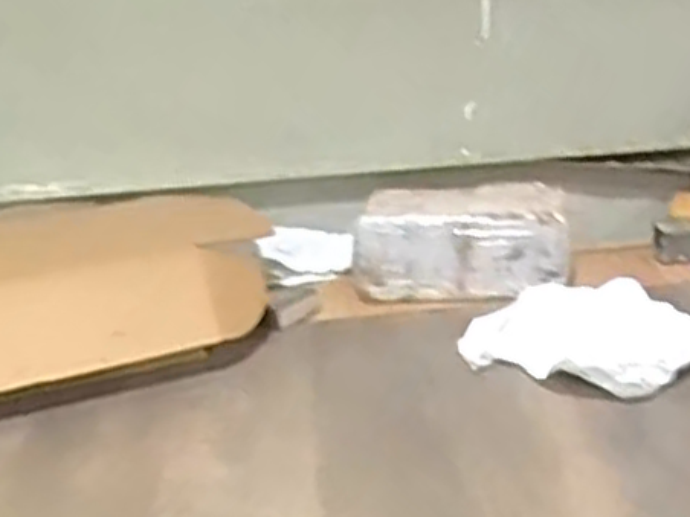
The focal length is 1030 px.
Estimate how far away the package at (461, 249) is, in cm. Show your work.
Edges: (353, 251), (570, 240)
Physical span ≈ 24.8 cm
Span in the image = √((570 − 353)² + (251 − 240)²) = 217 px
Depth = focal length × physical span ÷ span in the image = 1030 × 24.8 ÷ 217 = 117.7 cm
